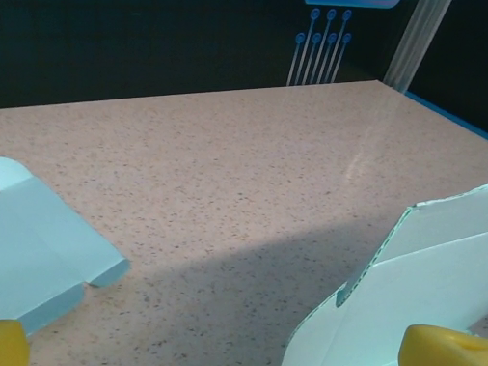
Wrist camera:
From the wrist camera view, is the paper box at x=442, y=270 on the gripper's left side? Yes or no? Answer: No
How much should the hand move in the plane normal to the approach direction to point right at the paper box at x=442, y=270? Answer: It's 106 millimeters right and 32 millimeters down in the gripper's frame.
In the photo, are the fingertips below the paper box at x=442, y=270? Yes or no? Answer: Yes.
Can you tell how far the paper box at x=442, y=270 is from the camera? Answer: It's roughly 171 millimeters from the lens.
